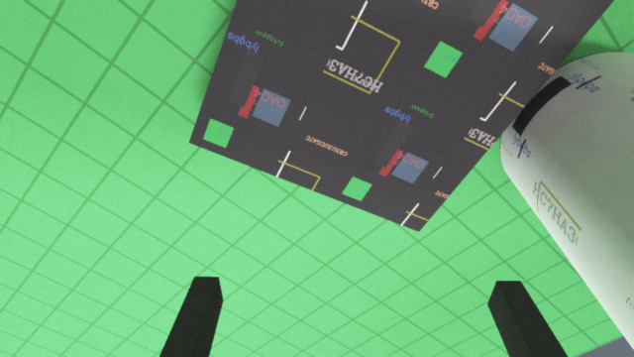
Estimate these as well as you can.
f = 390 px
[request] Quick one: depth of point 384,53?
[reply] 152 millimeters
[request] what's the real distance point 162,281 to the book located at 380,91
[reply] 181 millimeters
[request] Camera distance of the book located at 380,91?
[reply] 161 millimeters
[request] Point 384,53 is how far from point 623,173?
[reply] 88 millimeters
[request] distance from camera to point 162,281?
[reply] 247 millimeters
